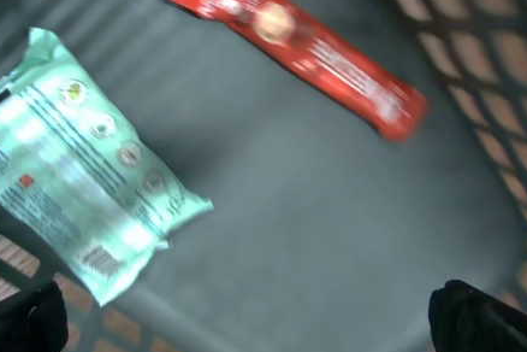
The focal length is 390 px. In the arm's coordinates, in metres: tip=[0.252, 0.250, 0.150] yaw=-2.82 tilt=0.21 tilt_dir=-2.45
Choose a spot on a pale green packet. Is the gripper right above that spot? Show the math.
Pale green packet: at (42, 145)
Going straight down, the gripper lands at: (204, 135)
Offset right in the image: about -0.075 m
Offset up in the image: about 0.009 m (as if seen from straight overhead; perspective puts the point's pixel below the landing spot)
Image right, in the arm's axes = (cos(yaw), sin(yaw)) = (cos(-2.82), sin(-2.82)) = (-0.949, -0.316)
Image up, in the arm's axes = (-sin(yaw), cos(yaw)) = (0.316, -0.949)
Move = offset right * image right + offset up * image up = -0.075 * (-0.949, -0.316) + 0.009 * (0.316, -0.949) = (0.074, 0.015) m
Goal = tip + move = (0.252, 0.250) + (0.074, 0.015) = (0.326, 0.265) m
Distance to move = sqrt(0.074^2 + 0.015^2) = 0.076 m
Lined up (within 0.02 m)? 0.076 >= 0.02, so no
